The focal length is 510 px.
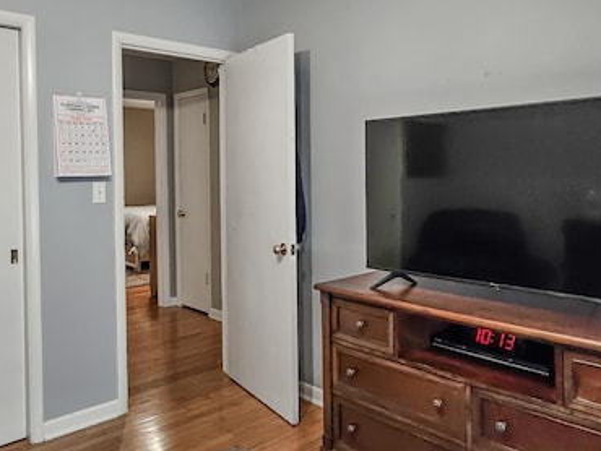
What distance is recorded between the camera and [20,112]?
2369 mm

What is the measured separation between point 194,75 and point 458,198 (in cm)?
329

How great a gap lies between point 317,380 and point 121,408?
1099 millimetres

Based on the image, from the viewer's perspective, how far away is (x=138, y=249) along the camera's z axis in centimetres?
630

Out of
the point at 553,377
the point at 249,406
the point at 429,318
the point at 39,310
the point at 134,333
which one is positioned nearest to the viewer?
the point at 553,377

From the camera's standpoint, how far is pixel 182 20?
9.63 ft

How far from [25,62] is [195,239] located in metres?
2.69

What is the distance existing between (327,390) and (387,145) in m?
1.08

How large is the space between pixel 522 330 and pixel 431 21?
1.44 metres

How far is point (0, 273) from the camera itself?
7.88 feet

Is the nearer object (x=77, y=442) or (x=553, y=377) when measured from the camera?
(x=553, y=377)

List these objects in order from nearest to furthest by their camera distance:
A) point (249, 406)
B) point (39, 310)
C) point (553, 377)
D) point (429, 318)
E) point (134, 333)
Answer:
point (553, 377)
point (429, 318)
point (39, 310)
point (249, 406)
point (134, 333)

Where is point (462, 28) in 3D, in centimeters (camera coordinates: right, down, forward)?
(71, -88, 227)

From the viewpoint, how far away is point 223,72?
315 cm

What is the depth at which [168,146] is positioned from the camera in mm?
4933

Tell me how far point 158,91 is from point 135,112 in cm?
371

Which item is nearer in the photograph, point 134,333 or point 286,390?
point 286,390

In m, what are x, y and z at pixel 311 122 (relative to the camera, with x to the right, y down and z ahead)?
(0.05, -0.60, 2.92)

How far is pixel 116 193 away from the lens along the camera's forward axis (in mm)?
2696

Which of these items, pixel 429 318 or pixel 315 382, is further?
pixel 315 382

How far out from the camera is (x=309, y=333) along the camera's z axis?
10.0ft

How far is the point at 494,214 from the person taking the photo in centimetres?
193

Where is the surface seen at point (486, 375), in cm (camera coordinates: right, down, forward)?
(61, 49, 183)
